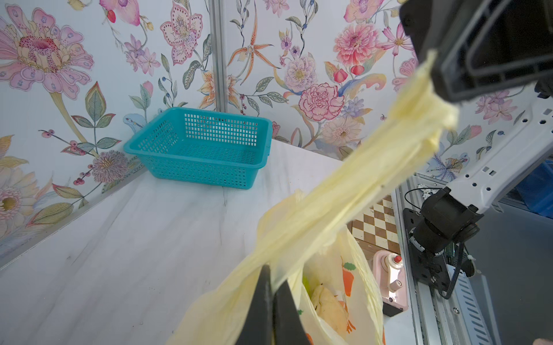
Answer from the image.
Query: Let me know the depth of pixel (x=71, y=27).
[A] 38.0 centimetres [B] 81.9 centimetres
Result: [A]
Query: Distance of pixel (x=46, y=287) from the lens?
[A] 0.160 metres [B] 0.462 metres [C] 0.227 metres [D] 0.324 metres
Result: [D]
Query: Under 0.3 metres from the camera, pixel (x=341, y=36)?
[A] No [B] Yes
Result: [A]
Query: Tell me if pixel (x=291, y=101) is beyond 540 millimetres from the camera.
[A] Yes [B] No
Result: [A]
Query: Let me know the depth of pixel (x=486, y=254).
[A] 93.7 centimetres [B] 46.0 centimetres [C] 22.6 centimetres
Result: [B]
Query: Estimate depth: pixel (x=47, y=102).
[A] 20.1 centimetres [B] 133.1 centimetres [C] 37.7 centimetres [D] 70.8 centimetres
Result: [C]
